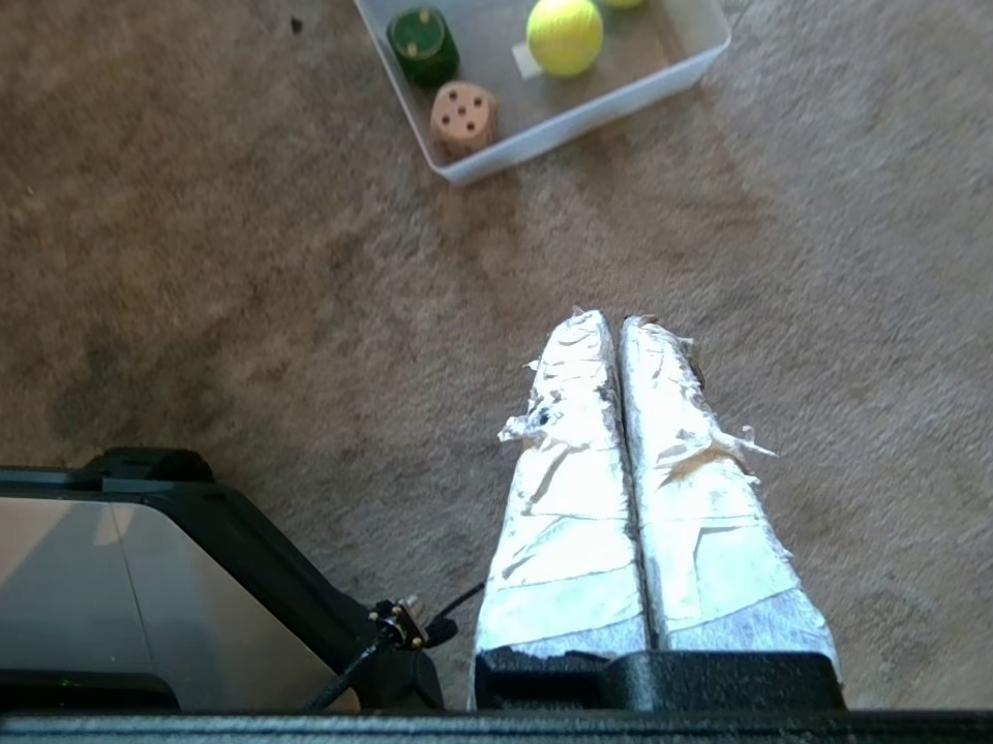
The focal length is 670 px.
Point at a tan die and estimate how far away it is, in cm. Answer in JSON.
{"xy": [462, 117], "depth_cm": 55.4}
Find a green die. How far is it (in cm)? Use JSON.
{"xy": [422, 47], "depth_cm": 55.3}
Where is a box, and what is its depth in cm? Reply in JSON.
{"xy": [618, 97], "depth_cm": 54.7}
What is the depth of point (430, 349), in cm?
60.0
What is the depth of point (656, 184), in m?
0.605
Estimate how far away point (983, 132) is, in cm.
60.9
